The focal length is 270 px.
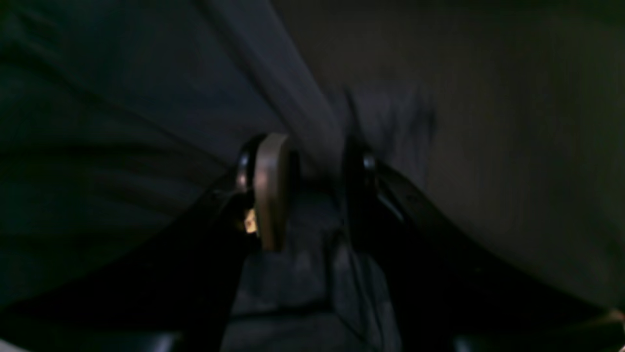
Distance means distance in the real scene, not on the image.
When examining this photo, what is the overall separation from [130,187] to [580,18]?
1.013ft

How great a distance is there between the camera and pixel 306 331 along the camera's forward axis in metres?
0.188

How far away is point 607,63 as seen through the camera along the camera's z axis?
6.86 inches

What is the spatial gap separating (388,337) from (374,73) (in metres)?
0.179

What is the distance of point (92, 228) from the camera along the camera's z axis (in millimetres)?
175

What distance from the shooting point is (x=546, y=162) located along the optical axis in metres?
0.185

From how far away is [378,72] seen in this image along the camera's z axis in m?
0.166

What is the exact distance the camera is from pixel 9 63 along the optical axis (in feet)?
0.501

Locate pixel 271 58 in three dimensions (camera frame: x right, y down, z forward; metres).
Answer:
(-0.025, -0.070, 0.160)

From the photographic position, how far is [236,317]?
7.20 inches

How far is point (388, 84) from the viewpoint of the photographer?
167 millimetres

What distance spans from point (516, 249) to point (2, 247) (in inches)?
14.04

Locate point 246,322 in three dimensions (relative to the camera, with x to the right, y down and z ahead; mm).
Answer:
(-46, 101, 184)

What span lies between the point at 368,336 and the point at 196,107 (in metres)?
0.191

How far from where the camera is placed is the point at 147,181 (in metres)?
0.171

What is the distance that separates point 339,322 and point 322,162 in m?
0.113

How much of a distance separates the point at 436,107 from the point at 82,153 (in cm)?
22.6

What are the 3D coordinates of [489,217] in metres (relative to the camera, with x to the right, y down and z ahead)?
(0.126, 0.029, 0.190)
